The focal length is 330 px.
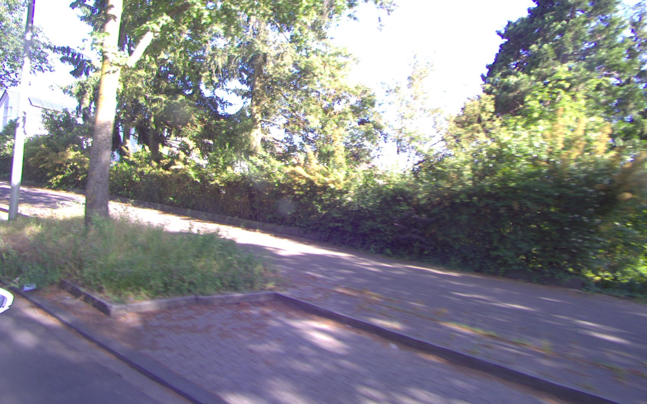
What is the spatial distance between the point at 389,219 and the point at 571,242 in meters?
3.98

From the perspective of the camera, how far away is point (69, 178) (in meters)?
18.6

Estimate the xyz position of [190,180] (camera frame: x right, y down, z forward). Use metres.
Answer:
(-5.54, -1.21, 13.68)

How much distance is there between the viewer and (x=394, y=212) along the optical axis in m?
8.88

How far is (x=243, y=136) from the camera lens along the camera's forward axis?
522 inches

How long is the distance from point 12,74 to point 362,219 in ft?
64.4

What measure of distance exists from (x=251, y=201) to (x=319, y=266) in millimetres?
7979

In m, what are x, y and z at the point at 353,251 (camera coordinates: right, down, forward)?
(0.78, 1.05, 8.94)

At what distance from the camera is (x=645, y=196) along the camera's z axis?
21.0ft

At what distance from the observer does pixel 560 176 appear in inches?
264

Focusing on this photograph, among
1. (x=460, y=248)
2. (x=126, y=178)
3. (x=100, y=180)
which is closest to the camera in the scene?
(x=100, y=180)

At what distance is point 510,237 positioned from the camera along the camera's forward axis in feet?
24.0

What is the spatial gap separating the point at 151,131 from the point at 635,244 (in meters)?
20.5

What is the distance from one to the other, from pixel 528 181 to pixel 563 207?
831 mm

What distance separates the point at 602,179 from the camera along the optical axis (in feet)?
20.4

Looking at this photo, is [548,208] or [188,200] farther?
[188,200]

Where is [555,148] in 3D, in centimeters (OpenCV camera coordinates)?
(507, -132, 731)

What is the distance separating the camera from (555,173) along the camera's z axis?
22.9 ft

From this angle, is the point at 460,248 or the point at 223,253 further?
the point at 460,248

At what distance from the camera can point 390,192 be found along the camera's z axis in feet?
28.7

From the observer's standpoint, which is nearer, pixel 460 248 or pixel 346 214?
pixel 460 248

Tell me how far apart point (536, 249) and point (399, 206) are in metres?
3.20

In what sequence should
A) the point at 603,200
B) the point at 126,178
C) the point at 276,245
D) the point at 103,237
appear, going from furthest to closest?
the point at 126,178, the point at 276,245, the point at 603,200, the point at 103,237
